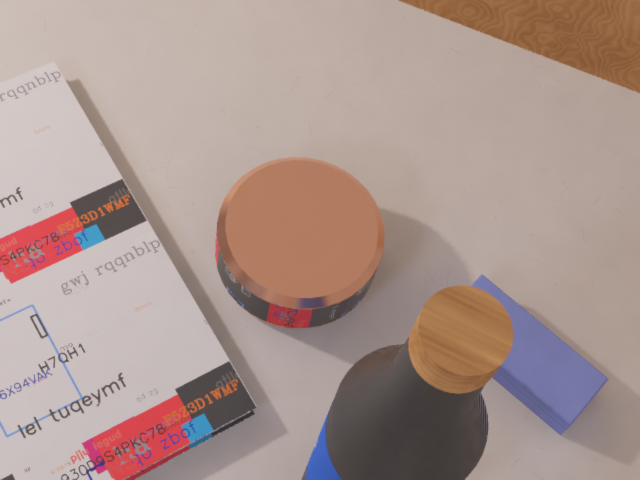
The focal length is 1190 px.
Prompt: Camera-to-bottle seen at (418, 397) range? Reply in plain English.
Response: Roughly 15.4 in.

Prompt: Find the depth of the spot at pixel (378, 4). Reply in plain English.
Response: Looks like 27.7 in.

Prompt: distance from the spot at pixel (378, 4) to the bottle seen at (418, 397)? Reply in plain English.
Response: ~14.5 in

